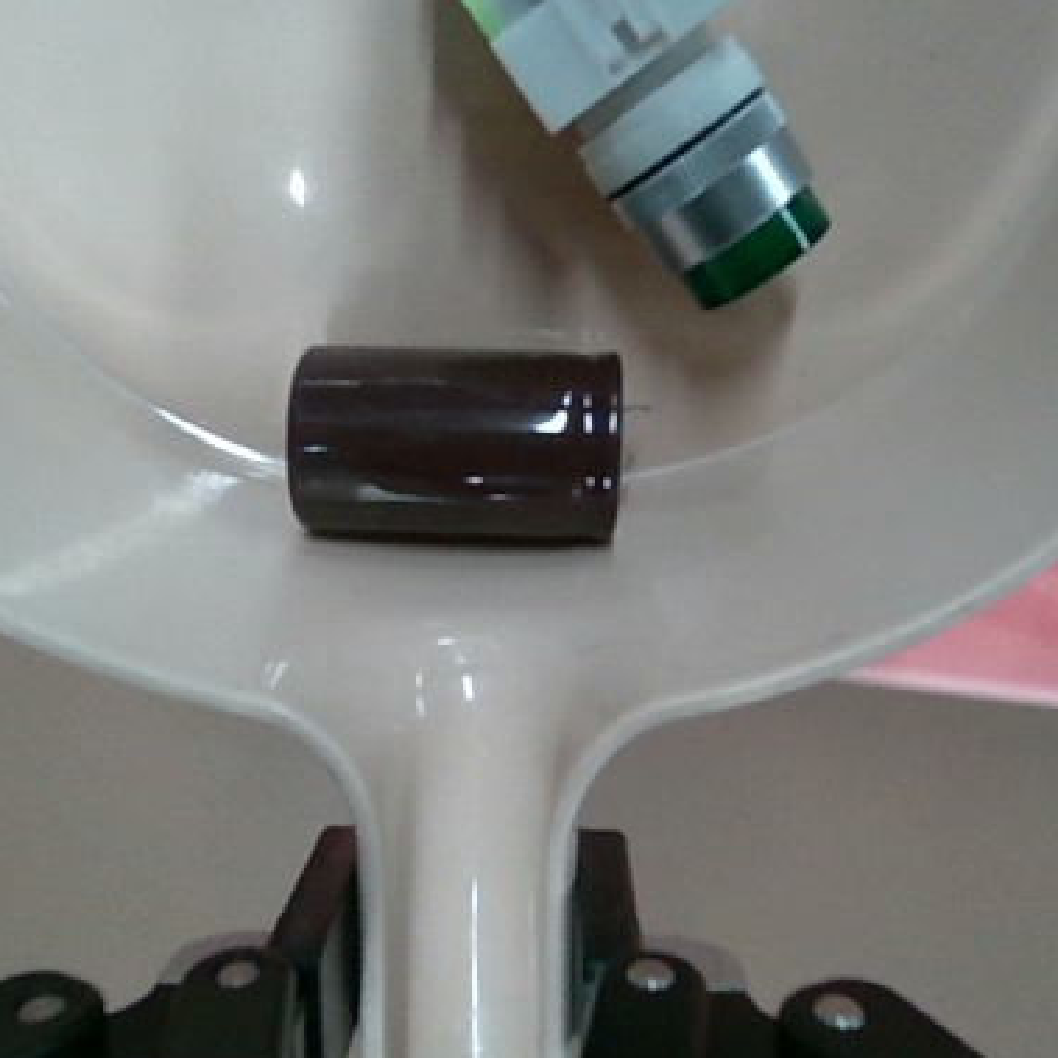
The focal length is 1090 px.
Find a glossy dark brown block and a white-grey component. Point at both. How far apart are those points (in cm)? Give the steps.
Glossy dark brown block: at (459, 439), depth ≈ 16.0 cm
White-grey component: at (612, 9), depth ≈ 15.3 cm
Difference in the image plane ≈ 6.5 cm
Depth difference = 16.0 − 15.3 = 0.7 cm
Straight-line distance = √(difference in the image plane² + depth difference²) = √(6.5² + 0.7²) = 6.5 cm
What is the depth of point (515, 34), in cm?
15.7
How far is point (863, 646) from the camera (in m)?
0.13
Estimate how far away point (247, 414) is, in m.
0.18
